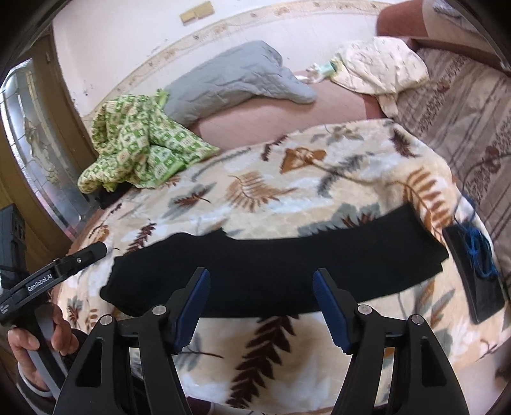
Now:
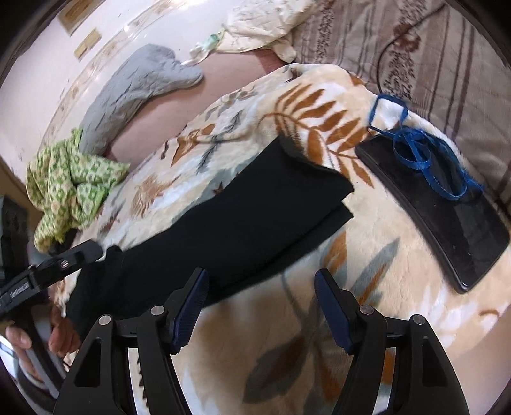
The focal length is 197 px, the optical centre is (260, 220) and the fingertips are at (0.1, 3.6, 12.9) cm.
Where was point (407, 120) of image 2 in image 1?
[473, 220]
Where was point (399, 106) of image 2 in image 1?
[471, 207]
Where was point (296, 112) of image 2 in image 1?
[421, 192]
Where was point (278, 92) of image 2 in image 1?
[408, 168]
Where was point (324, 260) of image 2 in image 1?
[422, 292]
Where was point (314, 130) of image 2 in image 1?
[429, 211]
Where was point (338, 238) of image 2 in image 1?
[431, 282]
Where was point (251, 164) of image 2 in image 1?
[384, 216]
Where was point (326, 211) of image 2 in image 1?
[431, 265]
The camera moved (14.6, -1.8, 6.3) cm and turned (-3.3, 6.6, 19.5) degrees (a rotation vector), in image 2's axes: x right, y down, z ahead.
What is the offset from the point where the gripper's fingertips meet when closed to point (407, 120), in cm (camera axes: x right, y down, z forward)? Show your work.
Match in image 1: (473, 220)
Lens distortion: too large to triangulate
Depth by eye: about 13.7 cm
Right of the camera: about 14.7 cm
Down from the camera: about -10.0 cm
Offset = (right, down, depth) - fingertips = (14.7, -10.0, 13.7) - (0.1, 3.6, 12.9) = (14.6, -13.6, 0.8) cm
Between the fingers? no
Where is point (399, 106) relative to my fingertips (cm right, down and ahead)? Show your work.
Match in image 1: (471, 207)
Lens distortion: too large to triangulate
Depth by eye: about 15.2 cm
Right of the camera: about 15.7 cm
Down from the camera: about -12.9 cm
Offset = (right, down, depth) - fingertips = (15.7, -12.9, 15.2) - (0.1, 3.6, 12.9) = (15.6, -16.5, 2.3) cm
Between the fingers? no
